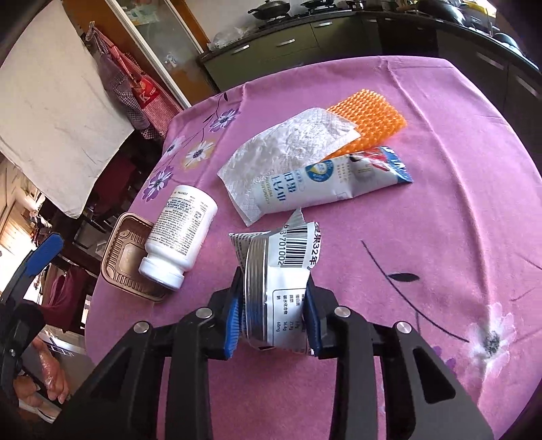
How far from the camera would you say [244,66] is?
1279mm

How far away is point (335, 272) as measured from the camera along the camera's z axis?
0.127 m

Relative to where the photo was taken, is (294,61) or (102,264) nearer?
(102,264)

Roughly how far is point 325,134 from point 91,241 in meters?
3.346

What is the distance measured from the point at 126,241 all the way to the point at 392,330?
0.201m

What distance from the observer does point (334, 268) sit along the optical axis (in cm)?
12.9

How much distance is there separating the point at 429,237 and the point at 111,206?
1729 millimetres

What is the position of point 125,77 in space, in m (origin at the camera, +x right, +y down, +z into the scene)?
(-0.805, -0.821, 0.738)

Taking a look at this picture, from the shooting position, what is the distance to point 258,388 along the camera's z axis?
10.2 cm

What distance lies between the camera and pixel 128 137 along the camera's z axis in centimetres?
96.2

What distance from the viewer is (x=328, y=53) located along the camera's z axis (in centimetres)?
115.4

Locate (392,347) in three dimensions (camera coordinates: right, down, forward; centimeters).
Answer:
(4.8, 4.8, 6.1)

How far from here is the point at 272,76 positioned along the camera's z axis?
1.047 ft

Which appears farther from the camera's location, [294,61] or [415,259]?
[294,61]

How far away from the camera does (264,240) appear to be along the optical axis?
0.103m

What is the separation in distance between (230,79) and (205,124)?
1.407m

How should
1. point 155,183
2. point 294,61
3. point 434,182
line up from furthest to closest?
point 294,61, point 155,183, point 434,182

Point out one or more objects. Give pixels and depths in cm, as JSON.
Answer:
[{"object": "bottle", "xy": [183, 230], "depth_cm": 15.5}, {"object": "crumpled silver snack wrapper", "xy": [281, 291], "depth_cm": 9.3}, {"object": "white crinkled bag", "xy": [288, 149], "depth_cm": 17.6}, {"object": "milk pouch", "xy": [325, 183], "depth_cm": 13.9}, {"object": "tray", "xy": [125, 257], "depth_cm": 15.1}]
